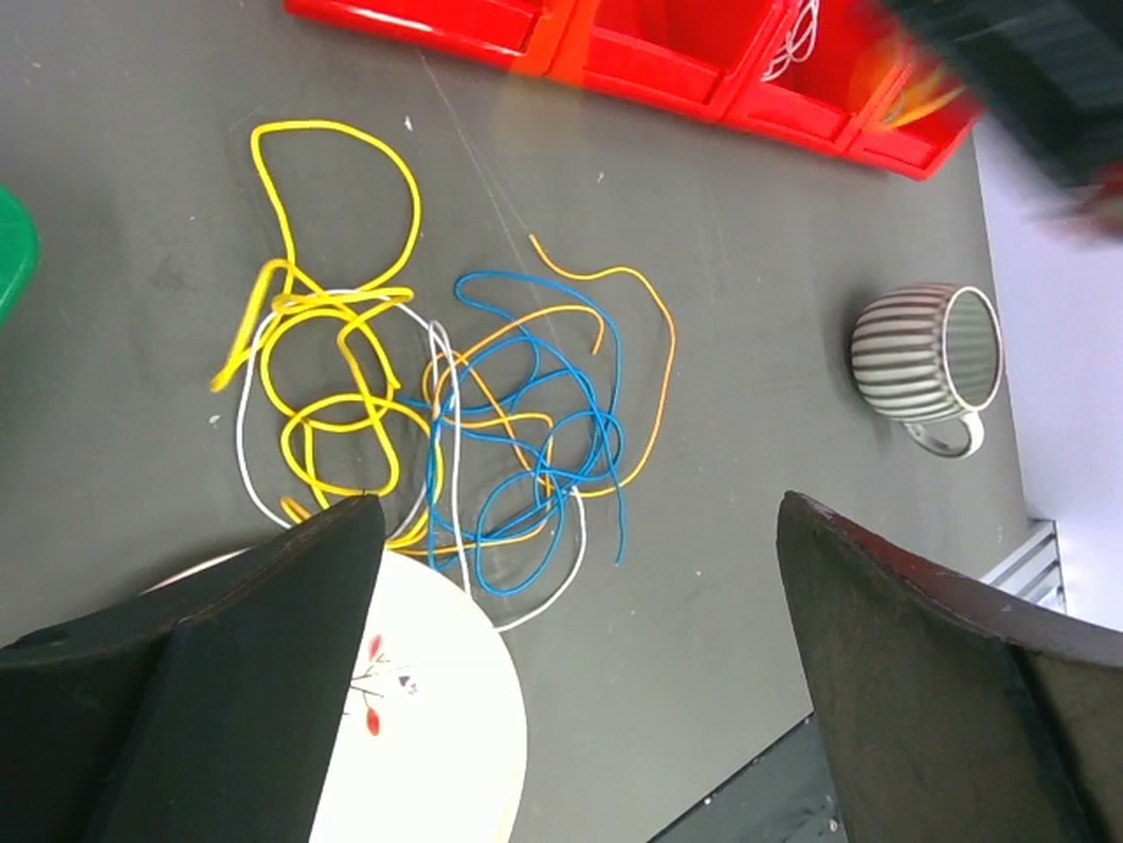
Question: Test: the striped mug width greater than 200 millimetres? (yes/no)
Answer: no

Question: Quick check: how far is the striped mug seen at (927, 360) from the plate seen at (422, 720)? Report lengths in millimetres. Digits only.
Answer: 382

